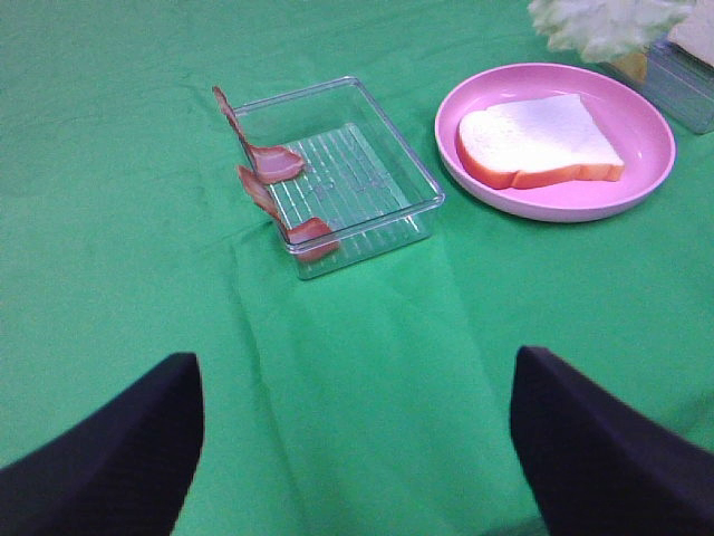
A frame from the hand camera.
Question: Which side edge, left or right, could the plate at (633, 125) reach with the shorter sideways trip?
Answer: Right

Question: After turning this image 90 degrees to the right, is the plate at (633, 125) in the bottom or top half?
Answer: Bottom

